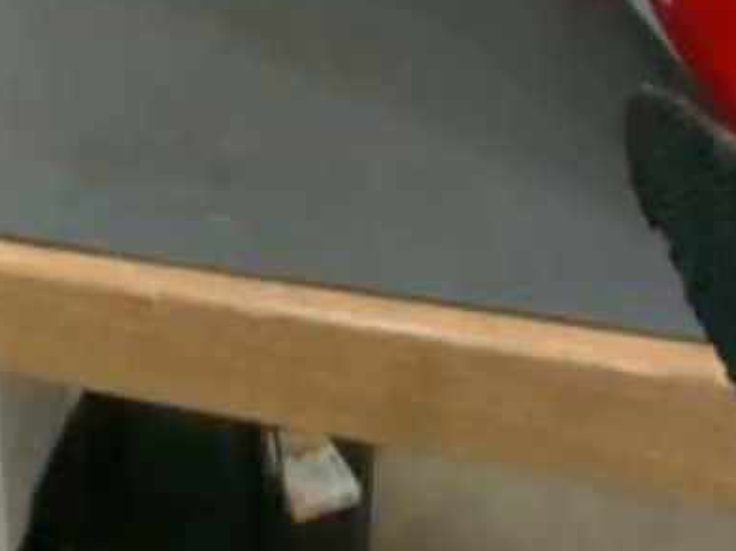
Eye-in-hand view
Q: How far away from the viewer does point [187, 500] sit, in cm?
A: 124.7
Q: Estimate the distance between the camera and point [221, 485]. Use cm.
A: 126.9
Q: Is point [604, 27] more distant from the camera than 21 centimetres? Yes or no?
A: yes
Q: Judge whether point [514, 436] lies more than 54 centimetres away from the camera. Yes or no?
A: no
Q: So how far away from us is point [40, 546] in this picture, in cm?
A: 117.4
Q: how far away is point [199, 216] from the camera in this shot
Use cm.
A: 25.1
Q: How far does point [221, 485] sit from point [199, 216], in cm?
A: 105.4
Q: Estimate depth: point [167, 438]. Use cm.
A: 131.7
